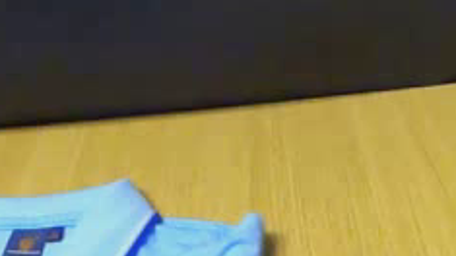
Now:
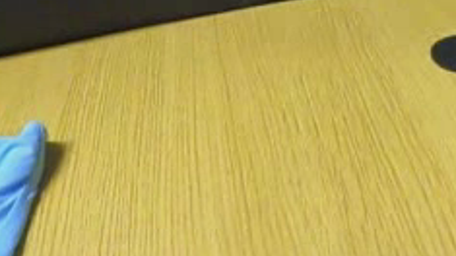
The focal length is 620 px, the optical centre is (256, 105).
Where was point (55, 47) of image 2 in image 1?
[223, 107]
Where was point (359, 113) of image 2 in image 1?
out of view
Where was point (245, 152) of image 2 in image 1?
out of view
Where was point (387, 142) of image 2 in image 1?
out of view
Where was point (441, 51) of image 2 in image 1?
out of view
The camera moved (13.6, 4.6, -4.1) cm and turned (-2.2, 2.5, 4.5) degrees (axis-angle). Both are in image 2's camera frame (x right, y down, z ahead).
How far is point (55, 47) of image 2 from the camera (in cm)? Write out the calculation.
Match in image 1: (223, 107)
Lens distortion: too large to triangulate
Estimated depth ≈ 55.0 cm
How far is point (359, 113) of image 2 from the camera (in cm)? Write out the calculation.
Match in image 1: out of view, so can't triangulate
Estimated depth ≈ 40.5 cm
